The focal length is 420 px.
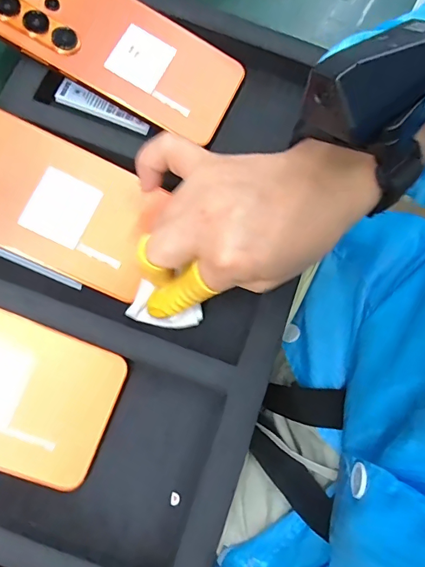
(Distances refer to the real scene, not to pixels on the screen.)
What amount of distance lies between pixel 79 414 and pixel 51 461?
27mm

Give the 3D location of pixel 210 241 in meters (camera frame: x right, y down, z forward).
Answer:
(-0.001, -0.020, 0.205)

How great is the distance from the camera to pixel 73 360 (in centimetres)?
24.2

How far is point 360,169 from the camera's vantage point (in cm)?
21.7

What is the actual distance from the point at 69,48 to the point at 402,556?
1.163ft

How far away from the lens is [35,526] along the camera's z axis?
0.761ft

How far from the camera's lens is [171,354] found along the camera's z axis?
0.795ft

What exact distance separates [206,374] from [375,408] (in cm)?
12.0

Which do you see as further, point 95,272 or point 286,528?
point 286,528

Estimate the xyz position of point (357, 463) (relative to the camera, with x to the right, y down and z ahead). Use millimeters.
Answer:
(88, 110, 261)

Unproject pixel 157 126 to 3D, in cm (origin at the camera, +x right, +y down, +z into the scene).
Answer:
(-3.7, -10.7, 28.6)

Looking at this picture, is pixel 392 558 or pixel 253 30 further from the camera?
pixel 253 30

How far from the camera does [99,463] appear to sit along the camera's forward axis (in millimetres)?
246

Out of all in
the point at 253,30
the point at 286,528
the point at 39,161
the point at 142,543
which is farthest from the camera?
the point at 286,528

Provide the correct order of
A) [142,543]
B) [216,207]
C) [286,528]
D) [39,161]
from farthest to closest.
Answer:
[286,528] > [39,161] > [142,543] > [216,207]

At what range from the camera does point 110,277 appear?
258mm

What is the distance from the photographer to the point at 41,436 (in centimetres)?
23.2

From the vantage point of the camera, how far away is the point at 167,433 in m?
0.25

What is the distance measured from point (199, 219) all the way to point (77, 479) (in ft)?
0.51

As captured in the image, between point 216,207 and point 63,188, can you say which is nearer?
point 216,207

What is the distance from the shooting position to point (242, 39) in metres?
0.30

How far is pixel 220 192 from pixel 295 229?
0.137 feet

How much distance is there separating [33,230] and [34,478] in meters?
0.14
